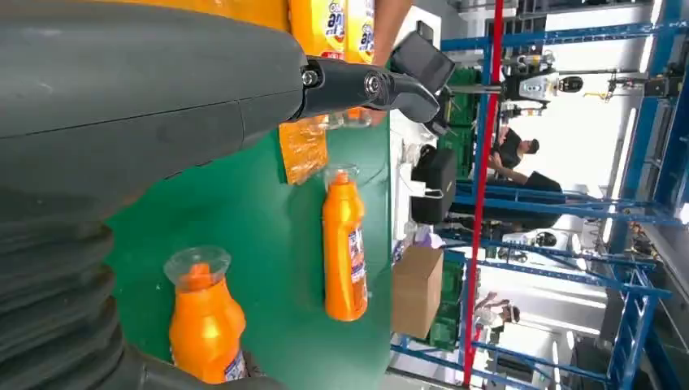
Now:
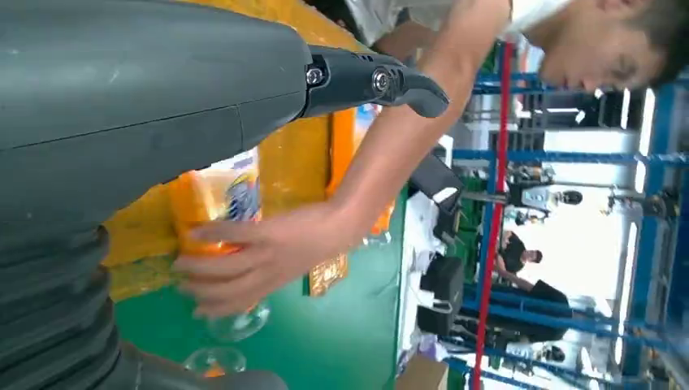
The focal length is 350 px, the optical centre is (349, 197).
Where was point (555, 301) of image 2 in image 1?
[549, 190]
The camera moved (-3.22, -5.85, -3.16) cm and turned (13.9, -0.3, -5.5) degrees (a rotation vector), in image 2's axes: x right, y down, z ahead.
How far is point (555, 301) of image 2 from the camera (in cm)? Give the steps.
Match in image 1: (549, 190)
Lens distortion: small
Corrected for the turn = (549, 190) rotated by (-13.9, 0.3, 5.5) degrees = (553, 297)
Disparity in y = 297 - 301 = -4 px, too small to triangulate
Depth ~ 269.9 cm
